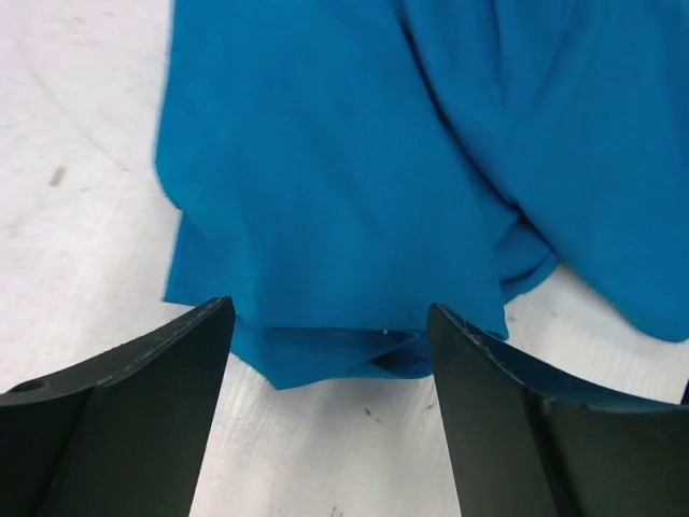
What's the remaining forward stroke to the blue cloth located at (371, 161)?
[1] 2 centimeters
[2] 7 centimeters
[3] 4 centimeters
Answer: 2
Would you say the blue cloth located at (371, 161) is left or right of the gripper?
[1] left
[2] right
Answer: 2
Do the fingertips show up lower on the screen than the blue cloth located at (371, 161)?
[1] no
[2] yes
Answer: 2
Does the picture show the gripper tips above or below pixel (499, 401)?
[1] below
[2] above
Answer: 2
